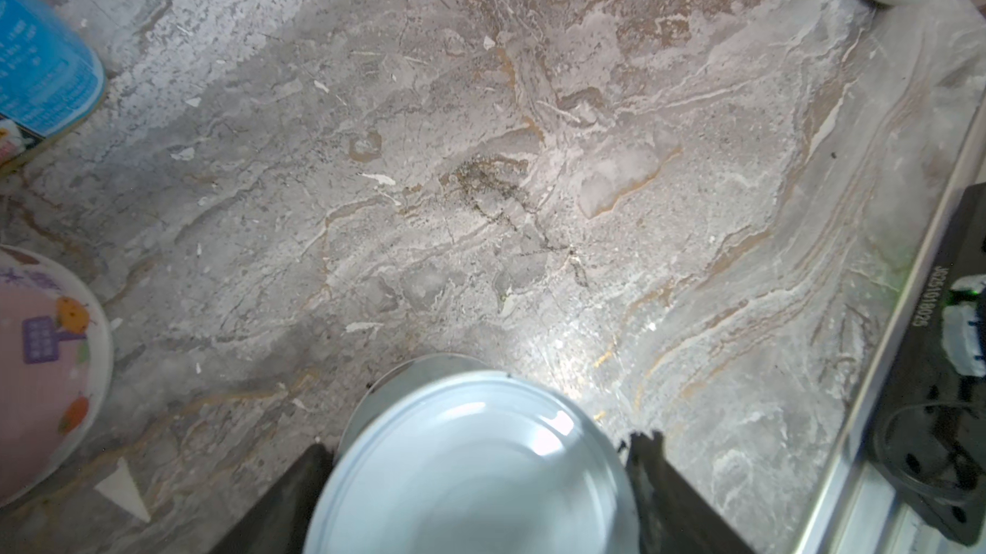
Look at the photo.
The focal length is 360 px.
distance left right from fingers to the marble (mm)? Just the number. Count right as positive.
51
Distance from the jaw tips to the marble along the approach axis (mm)? Just the number.
111
